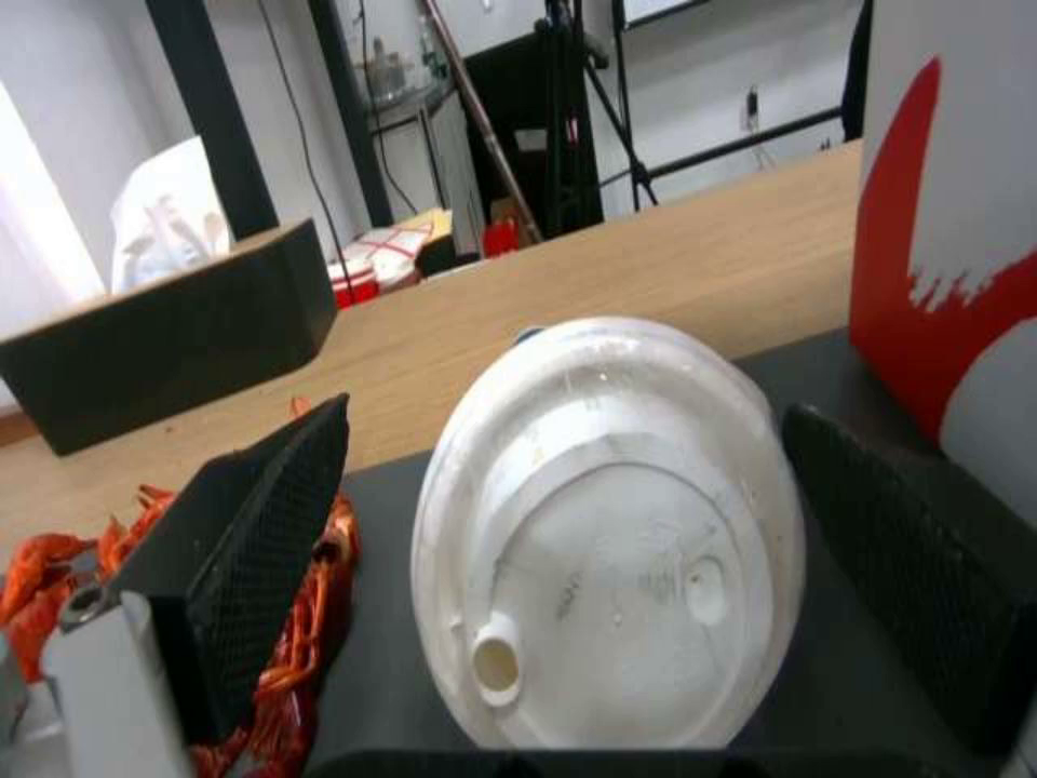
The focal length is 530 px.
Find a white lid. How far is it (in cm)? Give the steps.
Position in the image: (604, 541)
Opposite edges: (413, 533), (804, 533)
Size in pixels = 804 - 413 = 391 px
Real size ≈ 8.7 cm
Distance from the camera = focal length · real size / size in pixels = 530 · 8.7 / 391 = 11.8 cm
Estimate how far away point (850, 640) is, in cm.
14.5
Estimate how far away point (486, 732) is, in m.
0.119
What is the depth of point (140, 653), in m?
0.066
